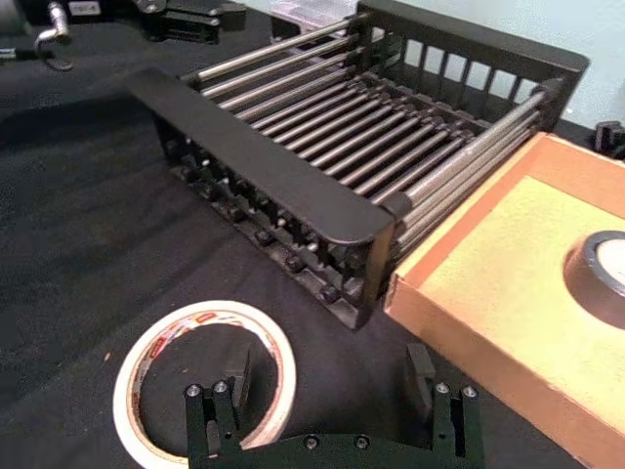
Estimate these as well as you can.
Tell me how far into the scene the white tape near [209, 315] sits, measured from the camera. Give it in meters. Looks like 0.228 m.
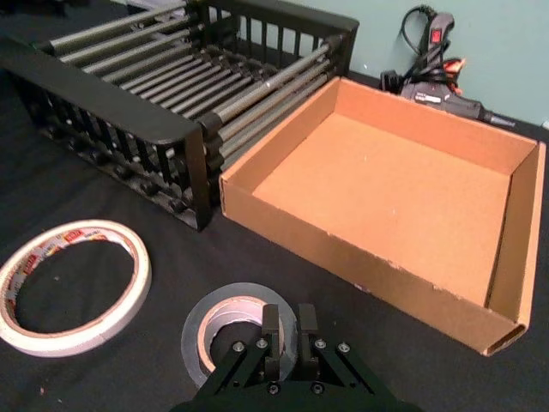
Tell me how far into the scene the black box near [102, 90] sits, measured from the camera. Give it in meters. Looks like 0.220 m.
